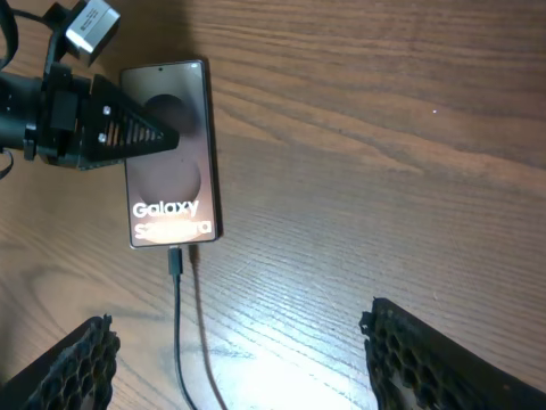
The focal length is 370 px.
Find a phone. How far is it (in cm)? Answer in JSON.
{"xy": [170, 175], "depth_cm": 32.9}
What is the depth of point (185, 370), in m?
0.339
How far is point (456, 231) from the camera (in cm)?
24.7
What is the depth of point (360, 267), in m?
0.274
